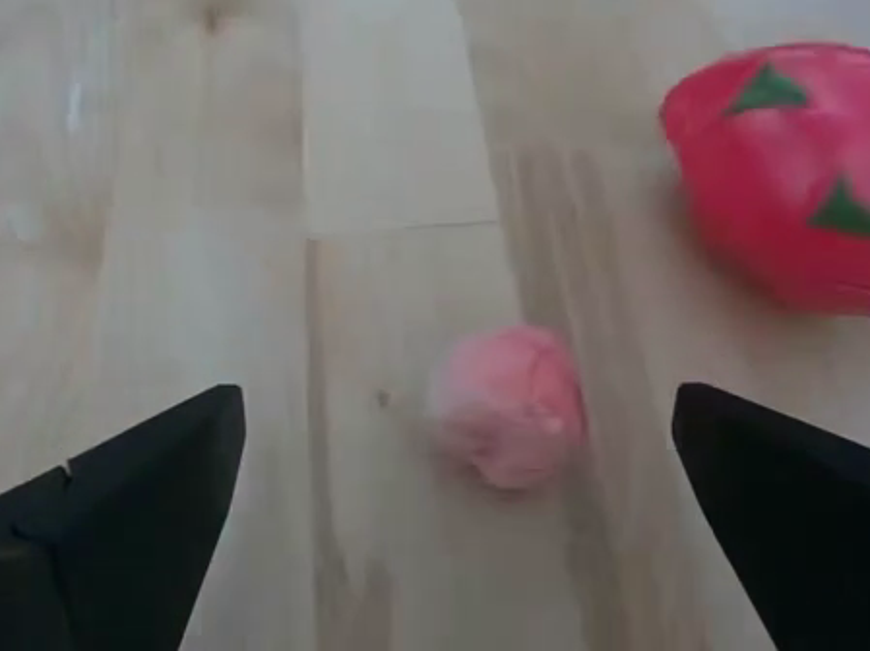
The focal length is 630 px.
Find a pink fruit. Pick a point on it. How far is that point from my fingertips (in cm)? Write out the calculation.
Where the fingertips would meet: pixel (466, 417), depth ≈ 11.0 cm
Pink fruit: pixel (839, 144), depth ≈ 10.8 cm
Ahead = object depth − fingertip depth = 10.8 − 11.0 = -0.2 cm
Right of the fingertips ≈ 6.5 cm
Down from the fingertips ≈ -4.8 cm
Total distance = √(ahead² + right² + down²) = √((-0.2)² + 6.5² + (-4.8)²) = 8.1 cm
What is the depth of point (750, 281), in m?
0.145
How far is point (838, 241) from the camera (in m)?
0.113
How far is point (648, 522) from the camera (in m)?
0.119
